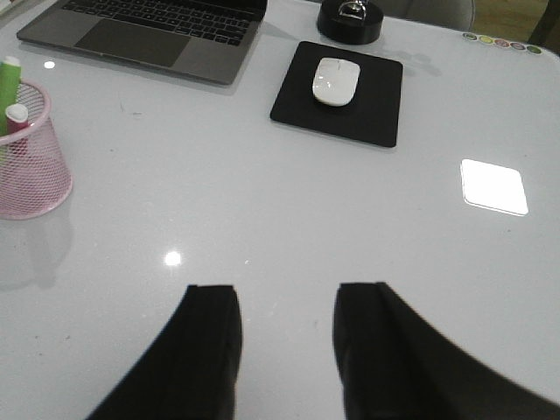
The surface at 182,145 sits 50.0 cm from the camera.
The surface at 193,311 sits 9.5 cm from the camera.
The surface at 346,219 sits 45.5 cm from the camera.
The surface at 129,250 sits 40.1 cm from the camera.
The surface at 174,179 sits 46.5 cm from the camera.
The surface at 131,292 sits 37.4 cm from the camera.
